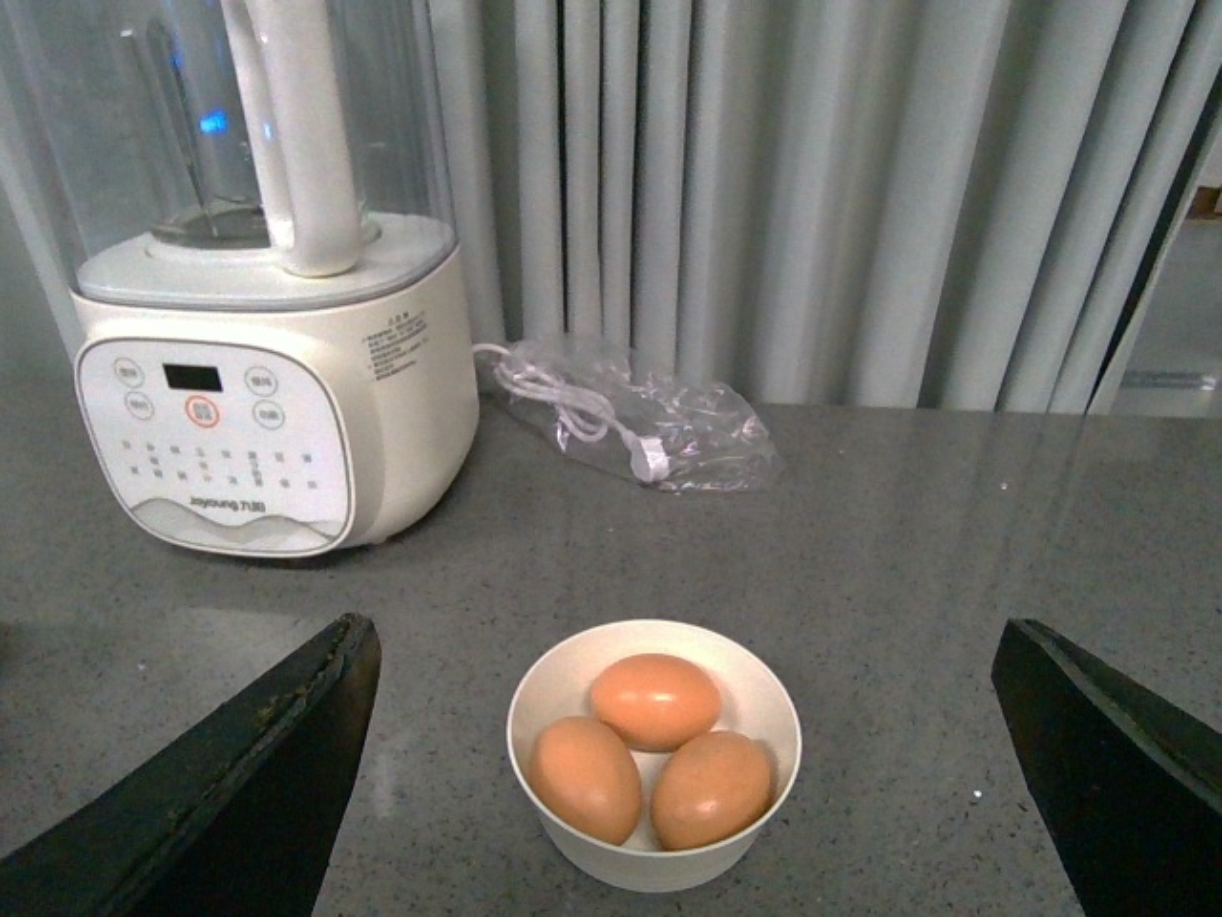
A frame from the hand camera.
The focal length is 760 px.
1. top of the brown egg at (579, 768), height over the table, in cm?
4.5
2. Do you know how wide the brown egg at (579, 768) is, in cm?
3.6
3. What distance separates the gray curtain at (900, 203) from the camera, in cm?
60.5
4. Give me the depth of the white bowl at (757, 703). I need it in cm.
33.2
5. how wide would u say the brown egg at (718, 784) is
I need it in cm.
4.4
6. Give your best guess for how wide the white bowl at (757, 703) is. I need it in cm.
11.8
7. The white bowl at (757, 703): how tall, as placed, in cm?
4.5
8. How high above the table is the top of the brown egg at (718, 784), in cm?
4.7
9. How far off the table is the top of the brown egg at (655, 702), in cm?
4.6
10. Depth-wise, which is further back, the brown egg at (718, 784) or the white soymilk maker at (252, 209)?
white soymilk maker
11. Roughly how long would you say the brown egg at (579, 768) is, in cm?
5.1
